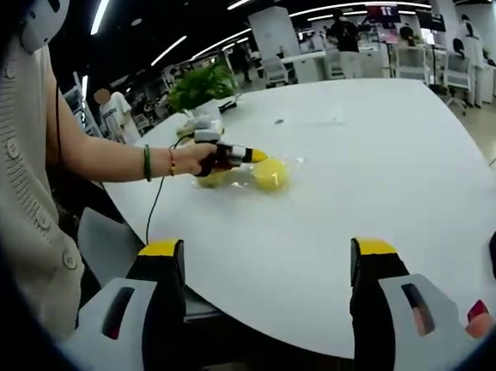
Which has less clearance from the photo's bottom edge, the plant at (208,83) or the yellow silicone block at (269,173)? The yellow silicone block
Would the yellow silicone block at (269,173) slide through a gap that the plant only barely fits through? Yes
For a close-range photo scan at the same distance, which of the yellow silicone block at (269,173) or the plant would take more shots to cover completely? The plant
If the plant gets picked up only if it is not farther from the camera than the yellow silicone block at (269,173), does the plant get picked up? No
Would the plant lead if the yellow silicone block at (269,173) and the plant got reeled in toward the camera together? No
